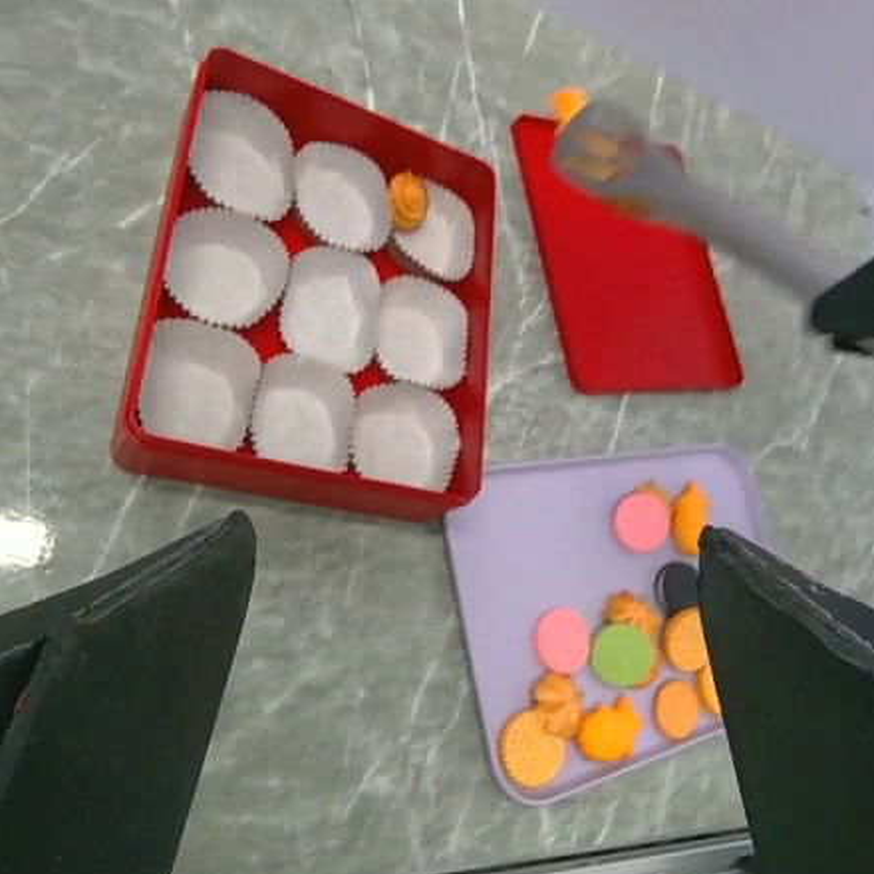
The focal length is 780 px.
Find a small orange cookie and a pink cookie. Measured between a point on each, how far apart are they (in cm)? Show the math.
Small orange cookie: pixel (676, 706), depth ≈ 56.8 cm
Pink cookie: pixel (561, 636), depth ≈ 53.2 cm
Gap in the image plane ≈ 10.6 cm
Depth gap = 56.8 - 53.2 = 3.6 cm
Distance = √(gap in the image plane² + depth gap²) = √(10.6² + 3.6²) = 11.2 cm
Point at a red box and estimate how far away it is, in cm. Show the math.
Location: (314, 114)
Edges: (151, 254), (487, 327)
Size in the image = √((487 - 151)² + (327 - 254)²) = 344 px
Actual size ≈ 20.6 cm
Depth = focal length × actual size / size in the image = 780 × 20.6 / 344 = 46.7 cm
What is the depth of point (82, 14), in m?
0.478
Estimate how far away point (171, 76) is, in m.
0.498
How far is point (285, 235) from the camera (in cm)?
50.0
